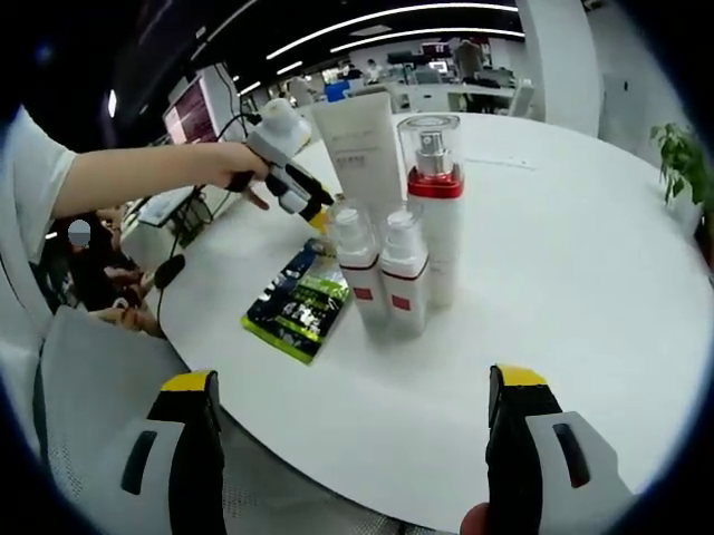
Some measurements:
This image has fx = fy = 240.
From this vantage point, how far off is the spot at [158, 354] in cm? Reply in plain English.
Looks like 25.9 cm.
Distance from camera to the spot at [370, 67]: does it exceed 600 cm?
No.
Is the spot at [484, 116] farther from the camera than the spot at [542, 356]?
Yes.
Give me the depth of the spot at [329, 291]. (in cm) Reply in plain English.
Its depth is about 26.7 cm.
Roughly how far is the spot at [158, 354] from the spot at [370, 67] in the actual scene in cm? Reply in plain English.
Just about 579.0 cm.
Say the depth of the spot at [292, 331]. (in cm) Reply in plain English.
Close to 24.1 cm.
